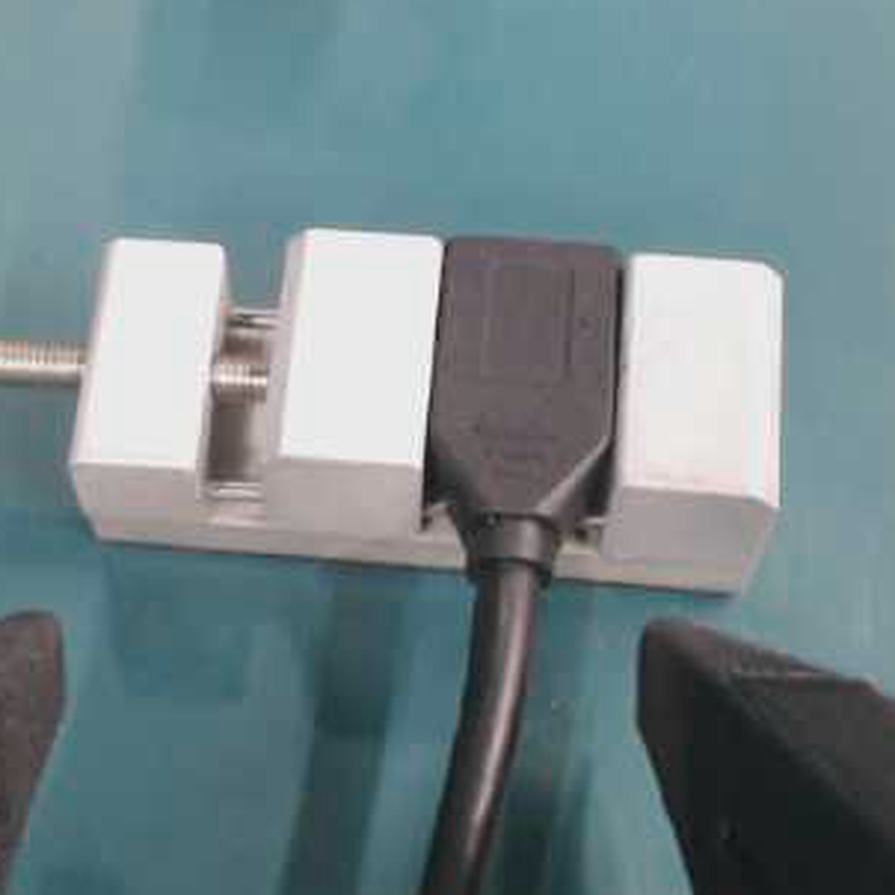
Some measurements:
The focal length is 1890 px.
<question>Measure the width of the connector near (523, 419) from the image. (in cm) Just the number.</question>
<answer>1.6</answer>
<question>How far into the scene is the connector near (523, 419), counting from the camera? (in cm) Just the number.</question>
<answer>16.7</answer>
